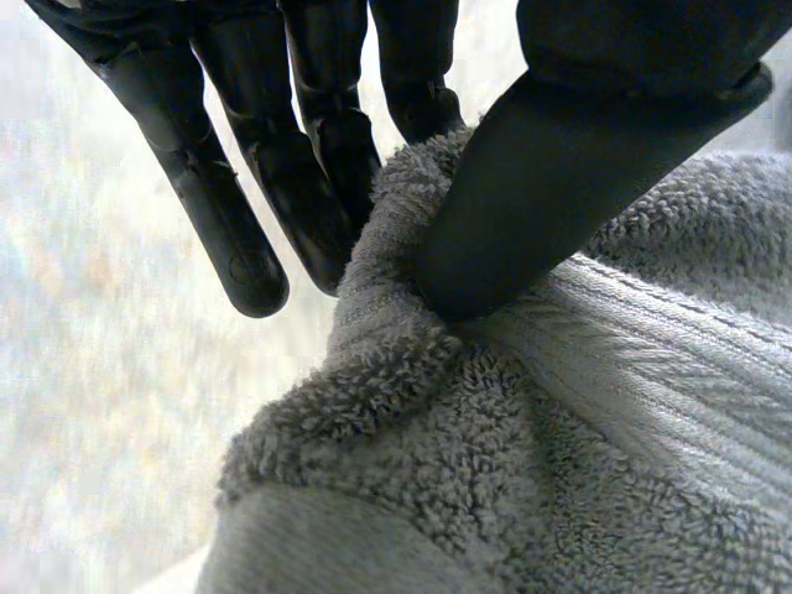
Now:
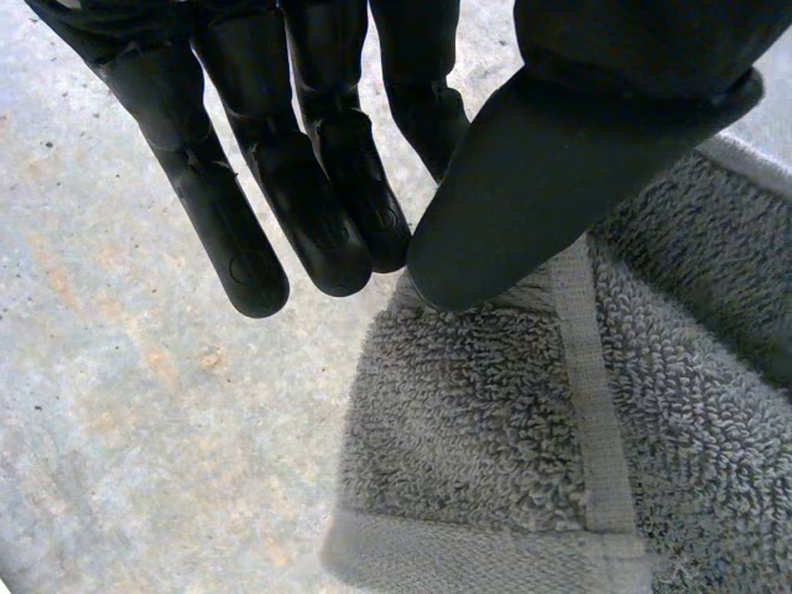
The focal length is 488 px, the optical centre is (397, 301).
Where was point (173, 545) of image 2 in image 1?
[39, 446]
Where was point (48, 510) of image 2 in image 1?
out of view
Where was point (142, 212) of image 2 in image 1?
[39, 108]
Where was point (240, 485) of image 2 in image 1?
[117, 396]
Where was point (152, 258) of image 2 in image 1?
[46, 158]
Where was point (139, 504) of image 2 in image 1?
[4, 403]
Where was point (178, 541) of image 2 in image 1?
[45, 443]
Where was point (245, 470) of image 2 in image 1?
[124, 383]
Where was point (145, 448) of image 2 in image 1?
[18, 349]
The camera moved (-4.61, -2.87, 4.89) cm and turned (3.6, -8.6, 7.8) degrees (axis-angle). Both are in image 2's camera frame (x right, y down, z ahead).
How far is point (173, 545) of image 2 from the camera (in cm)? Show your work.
Same point in image 1: (39, 446)
Lens distortion: small
Corrected for the turn = (39, 446) rotated by (-3.6, 8.6, -7.8) degrees = (157, 505)
Disparity in y = 505 - 545 = -40 px
Pixels from centre = 505 - 301 = 204 px
Depth = (focal length × move down - pixels from centre × move ahead) / disparity = (488 × (-2.87) - 204 × 4.89) / (-40) = (-1400.56 - 997.56) / (-40) = -2398.12 / (-40) = 60.0 cm
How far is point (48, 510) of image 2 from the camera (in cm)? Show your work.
Same point in image 1: out of view, so can't triangulate
Estimated depth ≈ 57.6 cm
